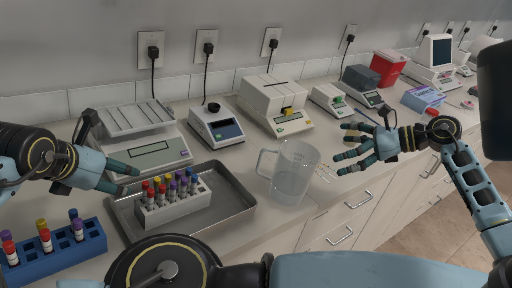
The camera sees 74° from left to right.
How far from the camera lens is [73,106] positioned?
1005 millimetres

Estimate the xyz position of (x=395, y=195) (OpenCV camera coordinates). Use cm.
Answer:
(61.5, 22.7, 149.8)

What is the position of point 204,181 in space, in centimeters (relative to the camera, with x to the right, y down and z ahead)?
(-13.9, 10.1, 91.9)

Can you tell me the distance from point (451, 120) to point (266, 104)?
1.916 feet

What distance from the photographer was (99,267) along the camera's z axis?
2.184 ft

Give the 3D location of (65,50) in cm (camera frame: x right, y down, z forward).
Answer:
(-51.1, -25.1, 91.0)

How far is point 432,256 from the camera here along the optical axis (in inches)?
83.26

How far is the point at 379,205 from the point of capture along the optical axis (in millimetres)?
1423

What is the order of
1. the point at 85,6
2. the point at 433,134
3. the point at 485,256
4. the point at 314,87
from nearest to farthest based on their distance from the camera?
the point at 433,134 < the point at 85,6 < the point at 314,87 < the point at 485,256

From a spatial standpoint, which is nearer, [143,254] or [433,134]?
[143,254]

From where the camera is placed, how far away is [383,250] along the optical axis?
6.794 ft

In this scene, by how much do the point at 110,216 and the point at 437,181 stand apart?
5.925ft

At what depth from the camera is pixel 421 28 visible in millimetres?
2100

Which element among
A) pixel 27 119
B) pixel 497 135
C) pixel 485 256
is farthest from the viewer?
pixel 485 256

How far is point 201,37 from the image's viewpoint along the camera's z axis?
1140mm

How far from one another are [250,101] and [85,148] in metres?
0.744

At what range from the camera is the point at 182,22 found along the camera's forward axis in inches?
42.38

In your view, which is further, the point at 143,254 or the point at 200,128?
the point at 200,128

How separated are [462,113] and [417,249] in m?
0.923

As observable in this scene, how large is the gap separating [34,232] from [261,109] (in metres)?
0.736

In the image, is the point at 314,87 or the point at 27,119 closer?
the point at 27,119

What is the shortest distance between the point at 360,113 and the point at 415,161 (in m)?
0.294

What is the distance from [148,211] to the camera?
0.740 metres
